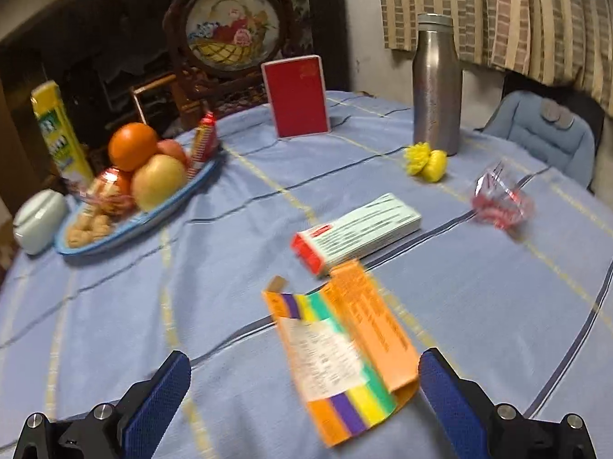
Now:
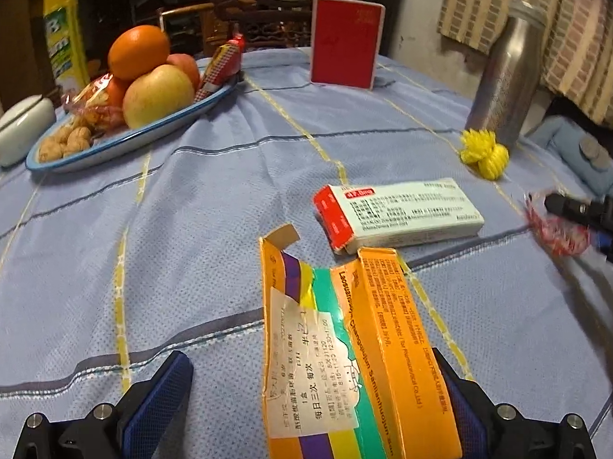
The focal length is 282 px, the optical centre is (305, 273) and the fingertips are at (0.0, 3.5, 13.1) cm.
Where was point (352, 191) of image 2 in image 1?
[315, 231]
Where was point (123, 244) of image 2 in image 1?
[166, 295]
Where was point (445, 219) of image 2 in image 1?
[386, 227]
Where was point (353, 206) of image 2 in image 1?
[318, 242]
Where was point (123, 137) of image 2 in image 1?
[143, 220]
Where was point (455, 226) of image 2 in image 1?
[396, 230]
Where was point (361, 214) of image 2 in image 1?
[325, 246]
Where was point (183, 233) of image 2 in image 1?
[206, 280]
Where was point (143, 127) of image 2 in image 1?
[154, 209]
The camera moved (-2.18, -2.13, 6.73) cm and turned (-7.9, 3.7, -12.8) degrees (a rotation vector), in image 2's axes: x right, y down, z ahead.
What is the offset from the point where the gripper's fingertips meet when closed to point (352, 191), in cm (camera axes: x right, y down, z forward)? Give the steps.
Match in image 1: (315, 231)
Lens distortion: small
With the camera's turn undone = (315, 231) rotated by (7.9, -3.7, 12.8) degrees = (311, 192)
Shift in x = 311 − 352 = -41 px
Pixels from centre = 311 − 305 = 6 px
Depth = (focal length × move right − pixels from centre × move ahead) ÷ shift = (282 × (-2.18) − 6 × 6.73) ÷ (-41) = (-614.76 − 40.38) ÷ (-41) = -655.14 ÷ (-41) = 16.0 cm
Right of the camera ≈ 2.8 cm
Down from the camera ≈ -4.9 cm
From the fingertips = (right, down, depth) − fingertips = (2.8, -4.9, 16.0) − (0.0, 3.5, 13.1) = (2.8, -8.4, 2.9) cm
Between the fingers? no
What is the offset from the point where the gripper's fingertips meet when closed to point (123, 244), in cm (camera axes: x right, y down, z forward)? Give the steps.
Match in image 1: (166, 295)
Lens distortion: too large to triangulate
Depth ≈ 14.3 cm
Right of the camera ≈ -10.9 cm
Down from the camera ≈ -1.7 cm
From the fingertips = (right, down, depth) − fingertips = (-10.9, -1.7, 14.3) − (0.0, 3.5, 13.1) = (-10.9, -5.2, 1.2) cm
Between the fingers? no
